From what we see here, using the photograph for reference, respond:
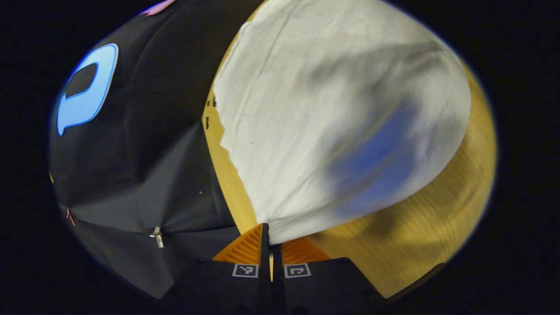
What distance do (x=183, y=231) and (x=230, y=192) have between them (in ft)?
1.369

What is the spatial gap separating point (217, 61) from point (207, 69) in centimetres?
4.7

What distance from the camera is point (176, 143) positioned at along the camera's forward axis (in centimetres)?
44.1

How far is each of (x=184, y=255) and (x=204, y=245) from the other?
11.5 centimetres

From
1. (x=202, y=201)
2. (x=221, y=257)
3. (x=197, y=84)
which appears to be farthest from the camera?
(x=202, y=201)

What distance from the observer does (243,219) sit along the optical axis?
19.1 cm

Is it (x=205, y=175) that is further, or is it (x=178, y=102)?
(x=205, y=175)

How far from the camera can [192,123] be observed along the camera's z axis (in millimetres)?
463

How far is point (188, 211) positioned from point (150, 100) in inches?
17.91

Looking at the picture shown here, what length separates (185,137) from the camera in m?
0.459

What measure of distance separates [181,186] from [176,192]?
0.109 ft

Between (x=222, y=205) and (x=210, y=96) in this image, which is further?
(x=222, y=205)

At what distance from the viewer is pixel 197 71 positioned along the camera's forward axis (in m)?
0.330

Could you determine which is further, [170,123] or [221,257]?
[170,123]

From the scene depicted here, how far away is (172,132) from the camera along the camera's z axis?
0.411 meters

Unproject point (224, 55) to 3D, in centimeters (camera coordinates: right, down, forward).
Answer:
(-17.0, -37.1, 35.0)

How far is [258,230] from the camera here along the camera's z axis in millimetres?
120

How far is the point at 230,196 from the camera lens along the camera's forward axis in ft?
0.766

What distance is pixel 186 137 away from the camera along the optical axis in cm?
46.4

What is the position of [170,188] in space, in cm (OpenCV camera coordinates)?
(-40.0, 13.1, 42.9)

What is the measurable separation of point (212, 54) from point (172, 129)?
31.3 cm

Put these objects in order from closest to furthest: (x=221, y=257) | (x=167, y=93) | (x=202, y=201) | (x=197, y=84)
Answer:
(x=221, y=257) → (x=167, y=93) → (x=197, y=84) → (x=202, y=201)

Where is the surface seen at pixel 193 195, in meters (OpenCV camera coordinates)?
(-0.324, 0.163, 0.480)
